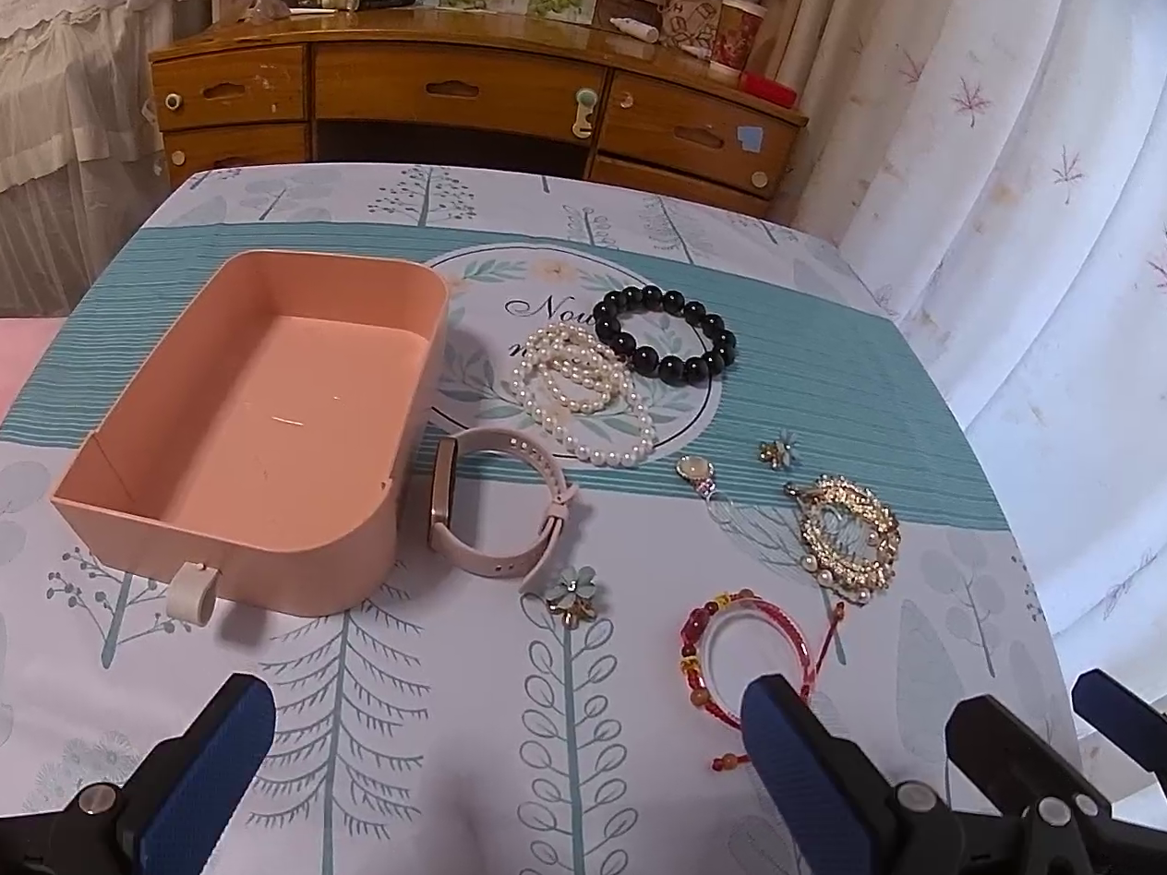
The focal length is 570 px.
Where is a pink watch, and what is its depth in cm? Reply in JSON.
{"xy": [465, 557], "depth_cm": 21.8}
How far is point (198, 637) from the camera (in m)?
0.194
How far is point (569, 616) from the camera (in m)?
0.219
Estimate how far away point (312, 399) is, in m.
0.267
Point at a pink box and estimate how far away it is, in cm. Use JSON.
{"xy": [255, 449], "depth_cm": 24.6}
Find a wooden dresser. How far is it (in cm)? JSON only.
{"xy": [562, 100], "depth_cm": 75.1}
